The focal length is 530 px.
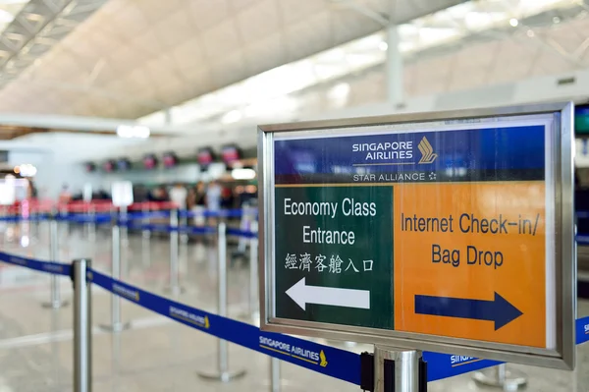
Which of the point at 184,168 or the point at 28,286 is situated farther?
the point at 184,168

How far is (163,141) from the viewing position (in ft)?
77.7

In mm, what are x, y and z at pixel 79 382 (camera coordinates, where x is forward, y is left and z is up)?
(3510, 1417, -1227)

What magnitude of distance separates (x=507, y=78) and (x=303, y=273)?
82.2 feet

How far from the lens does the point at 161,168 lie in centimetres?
2505

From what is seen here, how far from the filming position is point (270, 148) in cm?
195

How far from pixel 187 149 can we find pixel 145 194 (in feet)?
16.6

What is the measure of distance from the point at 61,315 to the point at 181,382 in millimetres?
3219

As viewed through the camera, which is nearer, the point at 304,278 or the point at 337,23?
the point at 304,278

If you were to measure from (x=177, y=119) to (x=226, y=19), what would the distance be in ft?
48.5

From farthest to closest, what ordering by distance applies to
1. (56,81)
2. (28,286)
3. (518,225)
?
(56,81), (28,286), (518,225)

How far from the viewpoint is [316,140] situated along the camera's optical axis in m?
1.87

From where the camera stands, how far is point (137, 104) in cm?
3456

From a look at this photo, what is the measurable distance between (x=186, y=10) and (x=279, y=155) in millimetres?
21679

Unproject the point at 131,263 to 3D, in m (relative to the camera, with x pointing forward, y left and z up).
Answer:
(11.91, 3.65, -1.51)

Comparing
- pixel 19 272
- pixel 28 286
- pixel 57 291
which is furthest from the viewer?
pixel 19 272

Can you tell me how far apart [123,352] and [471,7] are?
57.8 ft

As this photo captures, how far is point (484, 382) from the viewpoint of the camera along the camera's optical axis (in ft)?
14.8

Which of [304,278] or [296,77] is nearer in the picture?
[304,278]

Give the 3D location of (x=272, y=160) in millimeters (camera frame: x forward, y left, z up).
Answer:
(1952, 81, 129)

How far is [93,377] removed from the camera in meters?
4.71

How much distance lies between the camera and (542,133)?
1.54m

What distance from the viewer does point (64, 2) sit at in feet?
47.2
